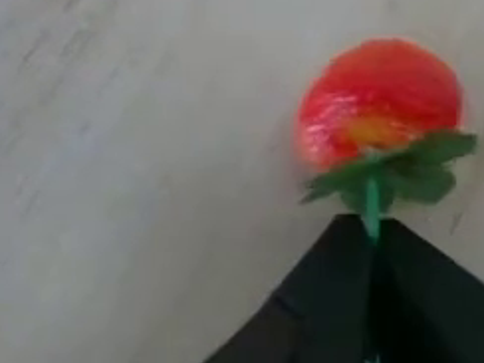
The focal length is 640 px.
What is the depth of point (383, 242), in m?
0.091
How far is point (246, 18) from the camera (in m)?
0.119
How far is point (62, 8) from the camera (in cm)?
11.3
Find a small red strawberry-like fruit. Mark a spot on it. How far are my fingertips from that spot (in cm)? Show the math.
Where the fingertips would meet: at (361, 251), depth ≈ 11.0 cm
Small red strawberry-like fruit: at (379, 139), depth ≈ 10.8 cm
Forward = object depth - fingertip depth = 10.8 - 11.0 = -0.2 cm
Right of the fingertips ≈ 0.3 cm
Down from the fingertips ≈ -1.9 cm
Straight-line distance = sqrt(forward^2 + right^2 + down^2) = sqrt((-0.2)^2 + 0.3^2 + (-1.9)^2) = 1.9 cm
